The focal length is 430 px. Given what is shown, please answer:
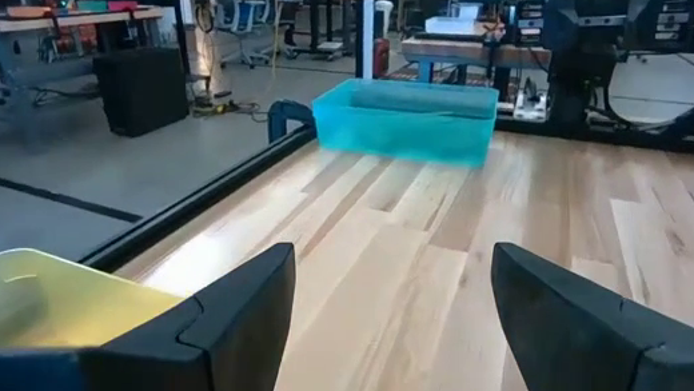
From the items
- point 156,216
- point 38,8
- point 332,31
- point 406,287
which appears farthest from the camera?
point 332,31

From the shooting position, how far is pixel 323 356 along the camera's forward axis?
29.6 centimetres

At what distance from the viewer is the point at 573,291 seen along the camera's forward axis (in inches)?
3.03

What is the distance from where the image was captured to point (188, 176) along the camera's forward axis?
268.9cm

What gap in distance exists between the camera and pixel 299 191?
0.521 m

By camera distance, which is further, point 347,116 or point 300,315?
point 347,116

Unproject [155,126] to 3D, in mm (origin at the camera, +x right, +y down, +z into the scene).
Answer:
(-1515, -550, 3450)

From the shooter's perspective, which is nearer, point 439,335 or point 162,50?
point 439,335

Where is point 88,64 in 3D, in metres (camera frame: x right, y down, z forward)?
(-1.966, -0.997, 3.311)

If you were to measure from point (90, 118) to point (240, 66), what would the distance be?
6.153ft

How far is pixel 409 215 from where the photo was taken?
46.6 cm

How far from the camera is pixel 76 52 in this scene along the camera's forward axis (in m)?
3.361

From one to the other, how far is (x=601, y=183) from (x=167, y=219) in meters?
0.503

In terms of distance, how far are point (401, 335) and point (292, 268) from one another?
0.229m

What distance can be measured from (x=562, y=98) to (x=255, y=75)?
462.7 centimetres

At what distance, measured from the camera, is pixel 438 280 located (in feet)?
1.194

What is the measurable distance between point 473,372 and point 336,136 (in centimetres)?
41.1

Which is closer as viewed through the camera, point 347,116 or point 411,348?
point 411,348

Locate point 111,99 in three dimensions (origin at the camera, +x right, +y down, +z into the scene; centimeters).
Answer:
(-175.5, -71.7, 324.6)

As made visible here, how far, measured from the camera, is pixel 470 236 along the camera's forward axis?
1.393 feet

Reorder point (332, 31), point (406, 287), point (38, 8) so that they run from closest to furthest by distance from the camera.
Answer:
point (406, 287) → point (38, 8) → point (332, 31)

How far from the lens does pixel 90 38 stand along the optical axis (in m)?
3.465

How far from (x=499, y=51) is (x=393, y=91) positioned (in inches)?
42.60
